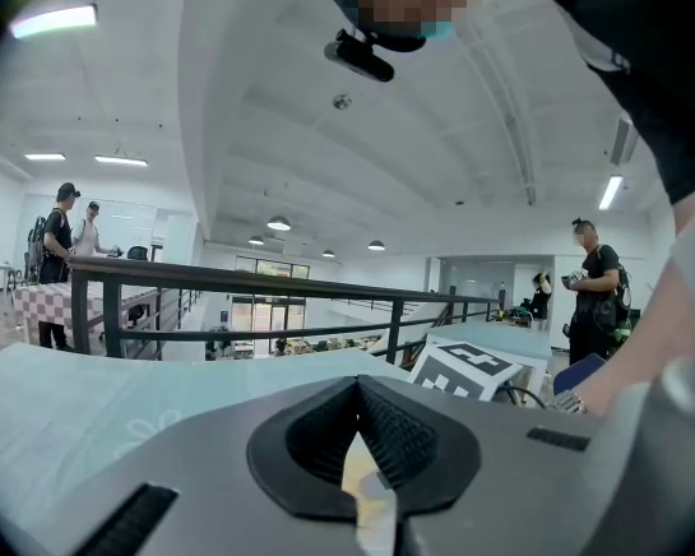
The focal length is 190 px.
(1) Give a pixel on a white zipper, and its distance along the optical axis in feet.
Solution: I can't answer that: there isn't a white zipper in the photo.
(2) Tell me the distance between the camera and the spot at (452, 376).
Solution: The spot at (452, 376) is at a depth of 0.4 feet.
(3) Does the camera see the railing at (256, 286) at a greater distance than the spot at (395, 197)? Return a boolean.
Solution: false
